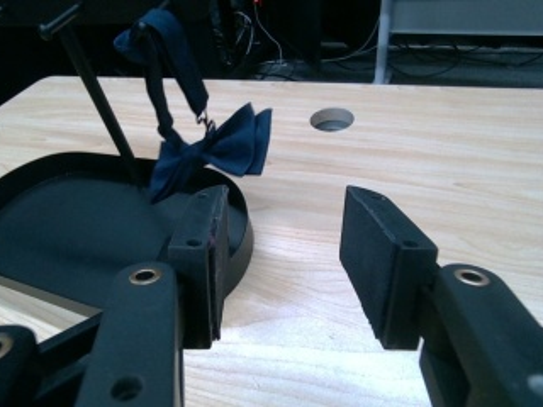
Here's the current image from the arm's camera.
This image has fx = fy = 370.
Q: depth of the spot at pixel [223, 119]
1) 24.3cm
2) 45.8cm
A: 2
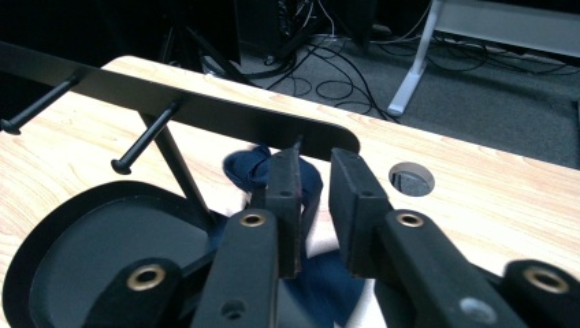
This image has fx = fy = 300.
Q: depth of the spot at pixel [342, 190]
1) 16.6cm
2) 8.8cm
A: 2
